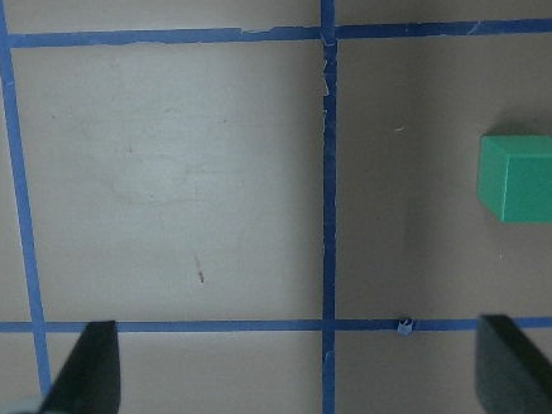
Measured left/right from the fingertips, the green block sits 6.8 inches right.
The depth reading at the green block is 15.4 inches.
